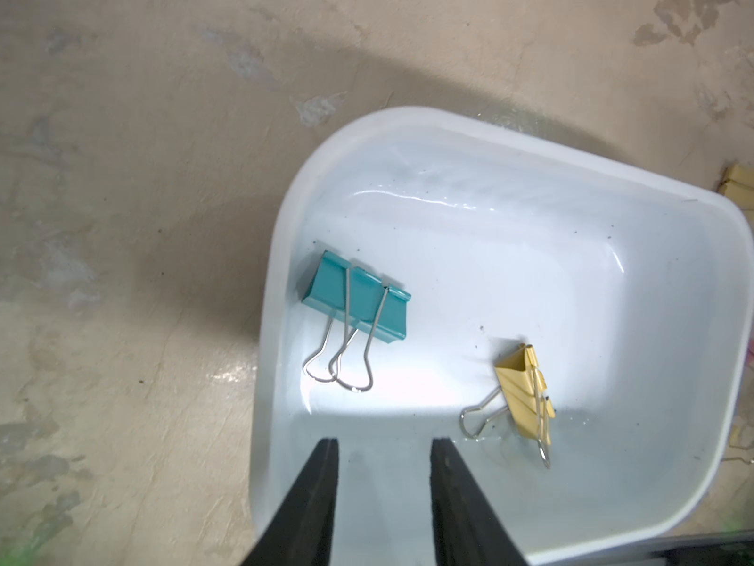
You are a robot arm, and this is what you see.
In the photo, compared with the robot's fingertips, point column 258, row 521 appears lower.
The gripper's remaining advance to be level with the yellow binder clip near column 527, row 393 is 7.6 centimeters.
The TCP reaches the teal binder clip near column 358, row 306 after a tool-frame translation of 1.4 centimeters to the left, 0.7 centimeters up and 6.6 centimeters forward.
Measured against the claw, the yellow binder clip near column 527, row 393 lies right.
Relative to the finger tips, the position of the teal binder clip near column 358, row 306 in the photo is higher.
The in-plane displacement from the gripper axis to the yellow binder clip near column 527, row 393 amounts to 8.4 centimeters to the right and 5.7 centimeters down.
